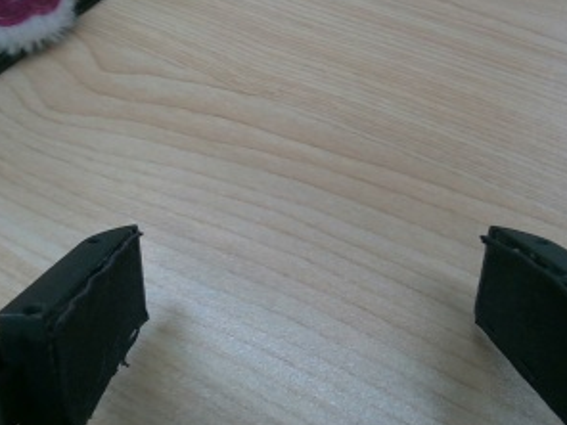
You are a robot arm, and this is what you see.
From the camera's viewpoint, the farther of the surface at <290, 236> and the surface at <294, 85> is the surface at <294, 85>.
From the camera's viewpoint, the farther of the surface at <69, 131> and the surface at <558, 305> is the surface at <69, 131>.
From the camera's viewpoint, the farther of the surface at <497, 79> and the surface at <437, 242> is the surface at <497, 79>.
The depth of the surface at <81, 311> is 6.4cm.
